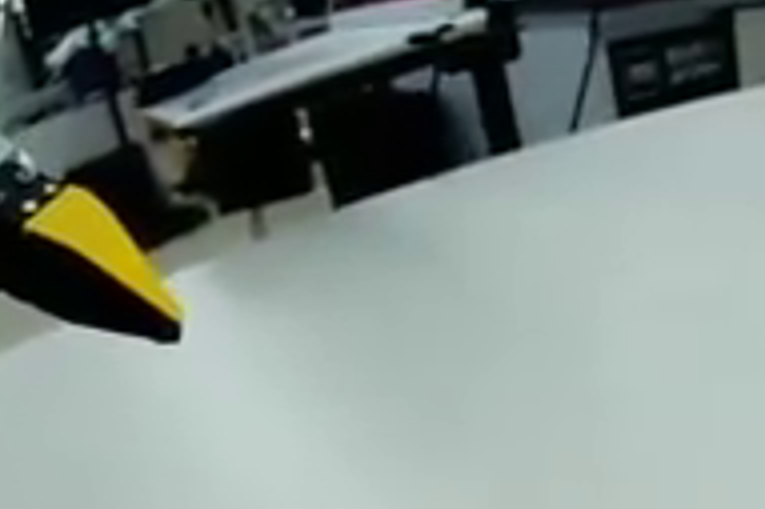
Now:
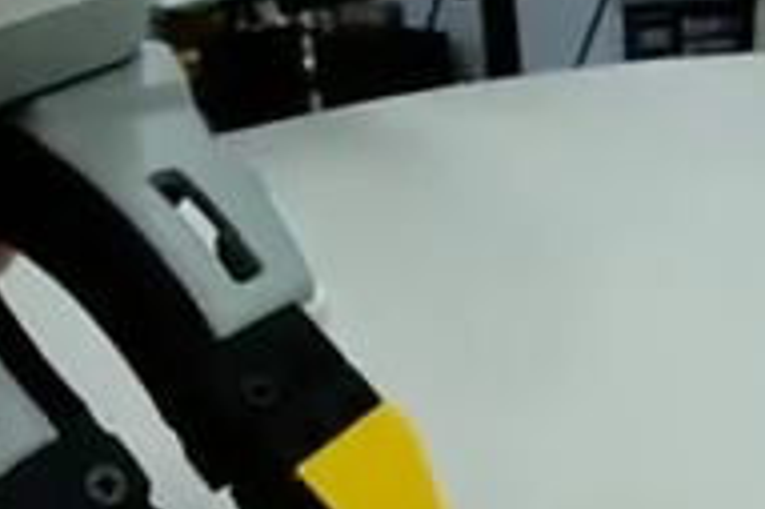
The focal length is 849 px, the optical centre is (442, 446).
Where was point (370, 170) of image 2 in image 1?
[392, 266]
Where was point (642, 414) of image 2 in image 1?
[668, 484]
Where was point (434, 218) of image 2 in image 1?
[460, 311]
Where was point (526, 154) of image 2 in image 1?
[535, 232]
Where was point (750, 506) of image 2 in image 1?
out of view
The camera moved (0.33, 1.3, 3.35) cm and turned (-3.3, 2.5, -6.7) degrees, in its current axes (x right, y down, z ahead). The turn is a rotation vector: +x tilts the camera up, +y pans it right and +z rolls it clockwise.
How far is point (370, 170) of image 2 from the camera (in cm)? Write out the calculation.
In image 1: (392, 266)
Lens distortion: too large to triangulate
Depth ≈ 42.7 cm
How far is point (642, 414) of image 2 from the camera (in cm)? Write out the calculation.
In image 1: (668, 484)
Lens distortion: small
Corrected for the turn = (668, 484) rotated by (3.3, -2.5, 6.7) degrees = (625, 459)
Parallax in y = 459 - 414 = 45 px
Pixels from centre = 459 - 446 = 13 px
Depth = (focal length * move down - pixels from centre * move ahead) / parallax = (849 * 1.3 - 13 * 3.35) / 45 = (1103.7 - 43.55) / 45 = 1060.15 / 45 = 23.6 cm
